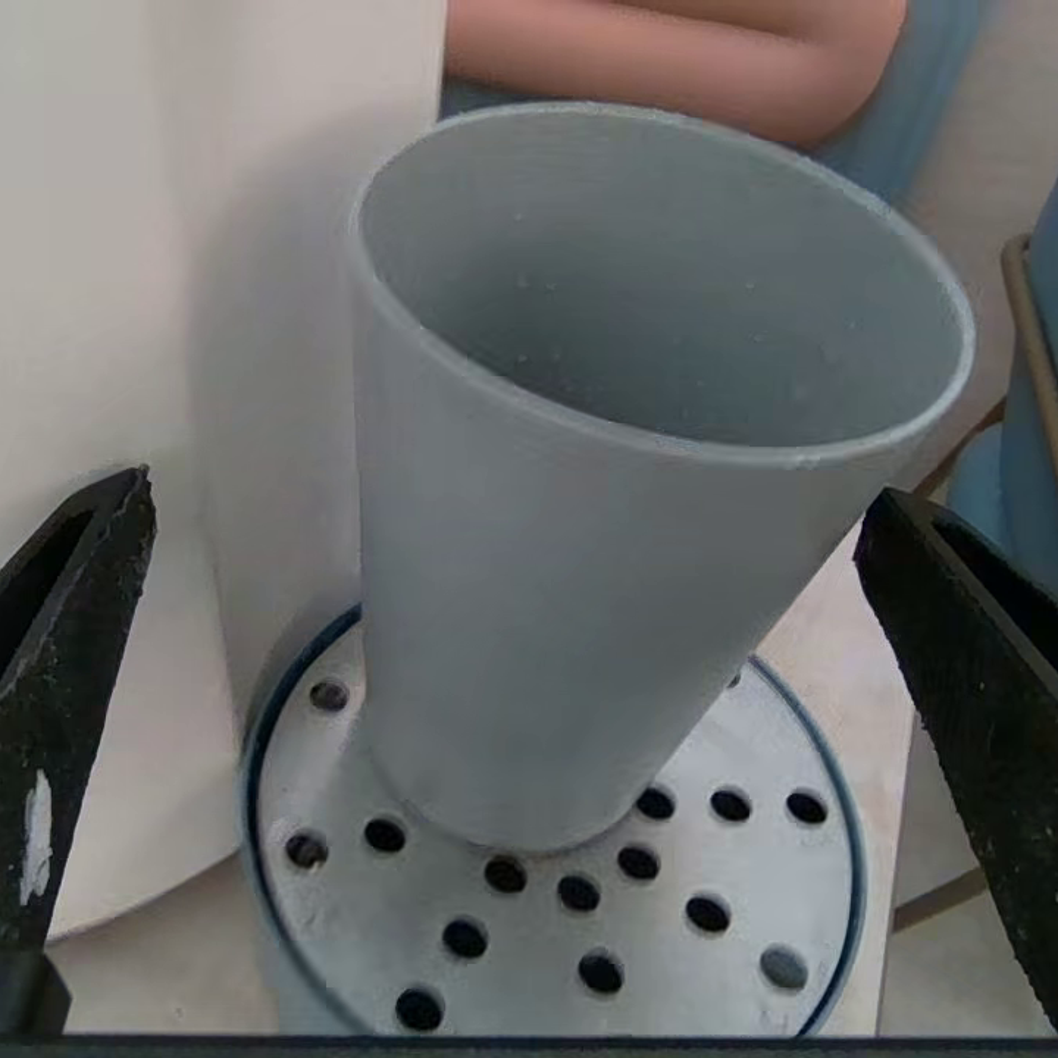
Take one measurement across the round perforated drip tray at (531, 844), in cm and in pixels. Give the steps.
Real size: about 12.1 cm
Endpoints: (247, 817), (858, 876)
Size in pixels = sqrt((858 - 247)^2 + (876 - 817)^2) = 614 px
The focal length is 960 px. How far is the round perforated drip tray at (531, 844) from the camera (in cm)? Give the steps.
Depth = focal length * real size / size in pixels = 960 * 12.1 / 614 = 18.9 cm
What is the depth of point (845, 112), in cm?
87.3
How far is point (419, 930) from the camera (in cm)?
17.7
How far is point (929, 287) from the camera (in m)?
0.121
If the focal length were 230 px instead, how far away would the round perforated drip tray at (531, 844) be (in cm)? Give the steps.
Depth = focal length * real size / size in pixels = 230 * 12.1 / 614 = 4.5 cm
